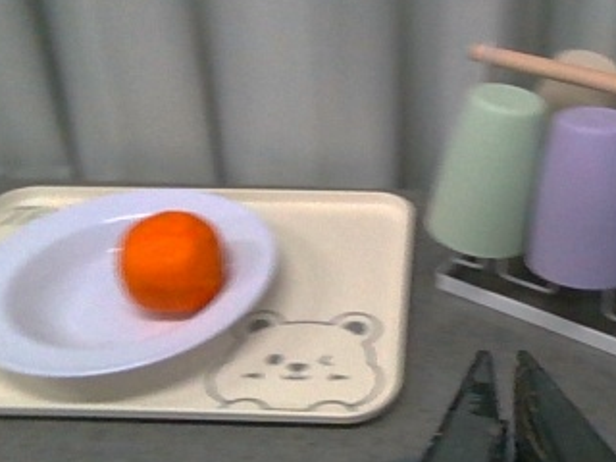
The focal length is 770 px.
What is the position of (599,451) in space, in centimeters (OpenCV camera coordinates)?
(3.1, 2.3, 7.8)

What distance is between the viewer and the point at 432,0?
0.655m

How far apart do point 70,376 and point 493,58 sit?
353mm

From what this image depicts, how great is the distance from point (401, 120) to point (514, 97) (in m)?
0.225

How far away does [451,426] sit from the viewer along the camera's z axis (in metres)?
0.083

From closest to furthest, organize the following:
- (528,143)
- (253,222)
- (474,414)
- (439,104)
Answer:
(474,414), (528,143), (253,222), (439,104)

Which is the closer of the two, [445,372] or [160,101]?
[445,372]

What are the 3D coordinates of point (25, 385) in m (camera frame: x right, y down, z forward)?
(-0.186, 0.103, 0.550)

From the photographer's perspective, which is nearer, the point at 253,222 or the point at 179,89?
the point at 253,222

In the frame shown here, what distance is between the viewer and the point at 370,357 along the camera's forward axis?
0.542 meters

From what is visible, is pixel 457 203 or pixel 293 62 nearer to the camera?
pixel 457 203

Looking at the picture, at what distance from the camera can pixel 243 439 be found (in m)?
0.493

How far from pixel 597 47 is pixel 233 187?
0.365m

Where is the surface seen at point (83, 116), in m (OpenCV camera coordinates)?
(-0.209, -0.109, 0.758)

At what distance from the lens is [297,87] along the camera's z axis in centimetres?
69.0

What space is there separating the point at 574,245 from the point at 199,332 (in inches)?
10.13

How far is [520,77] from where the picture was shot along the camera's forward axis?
1.786ft

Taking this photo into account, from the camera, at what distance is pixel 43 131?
2.537ft

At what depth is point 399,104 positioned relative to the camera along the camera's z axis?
0.714 m

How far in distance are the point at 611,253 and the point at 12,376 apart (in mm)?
413

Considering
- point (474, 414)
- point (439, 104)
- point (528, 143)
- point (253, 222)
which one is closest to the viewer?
point (474, 414)

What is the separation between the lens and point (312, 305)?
599 mm

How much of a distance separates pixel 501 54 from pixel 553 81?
4.2 cm
